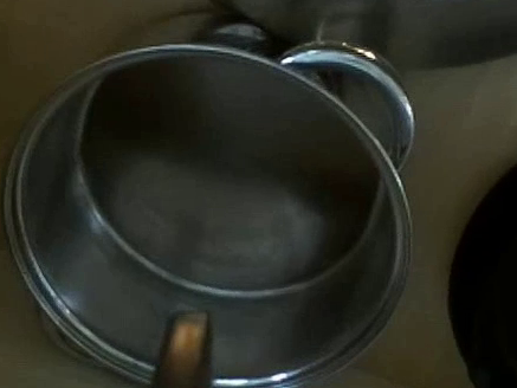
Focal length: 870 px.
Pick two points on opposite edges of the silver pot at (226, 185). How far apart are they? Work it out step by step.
True size ≈ 21.9 cm
Edges: (5, 181), (408, 256)
Size in the image = sqrt((408 - 5)^2 + (256 - 181)^2) = 410 px
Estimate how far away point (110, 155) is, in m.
0.536
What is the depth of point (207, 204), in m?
0.544
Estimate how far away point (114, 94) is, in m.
0.510
